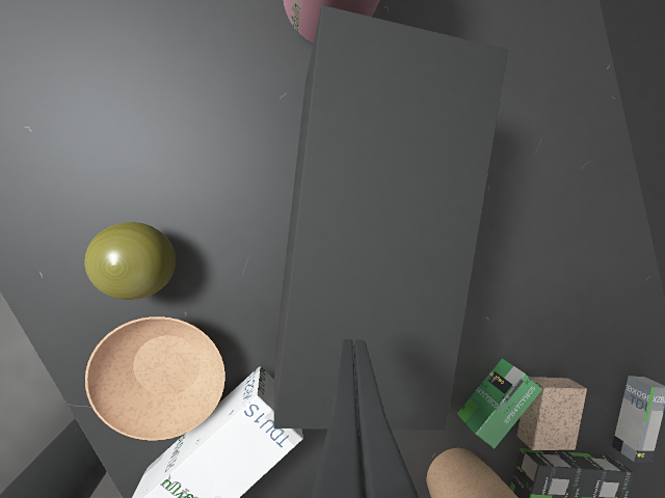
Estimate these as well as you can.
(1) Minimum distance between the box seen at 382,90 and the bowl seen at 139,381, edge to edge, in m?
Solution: About 0.039m.
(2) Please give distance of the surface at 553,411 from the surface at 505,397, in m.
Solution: About 0.067m.
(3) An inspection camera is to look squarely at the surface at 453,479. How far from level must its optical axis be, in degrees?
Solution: About 5 deg.
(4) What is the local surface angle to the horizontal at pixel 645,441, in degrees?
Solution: About 1 deg.
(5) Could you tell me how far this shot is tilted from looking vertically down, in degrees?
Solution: About 11 deg.
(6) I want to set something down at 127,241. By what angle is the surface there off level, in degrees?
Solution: About 39 deg.
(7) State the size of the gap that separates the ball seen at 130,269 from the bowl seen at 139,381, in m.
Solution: About 0.016m.
